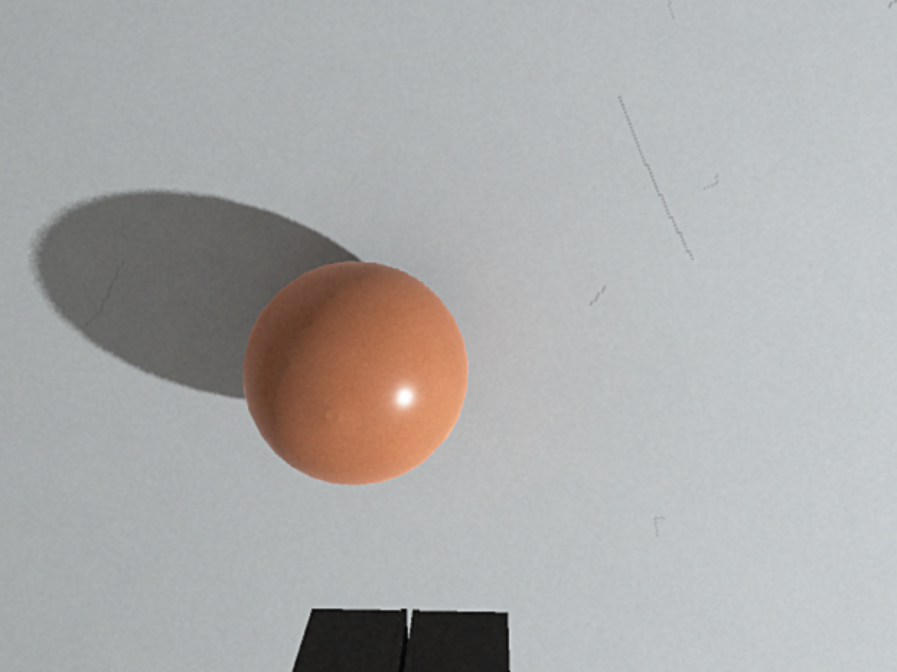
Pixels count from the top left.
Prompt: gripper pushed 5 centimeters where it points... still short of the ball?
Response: Yes.

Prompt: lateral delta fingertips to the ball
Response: For the ball: 1.9 centimeters to the left.

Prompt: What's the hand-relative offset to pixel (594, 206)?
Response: It needs 3.9 centimeters to the right, 4.0 centimeters up and 13.2 centimeters forward.

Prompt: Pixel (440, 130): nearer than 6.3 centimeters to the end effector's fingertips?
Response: No.

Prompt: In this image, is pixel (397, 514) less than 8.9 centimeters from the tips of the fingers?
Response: No.

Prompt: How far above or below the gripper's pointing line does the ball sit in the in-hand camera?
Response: About 1.1 centimeters up.

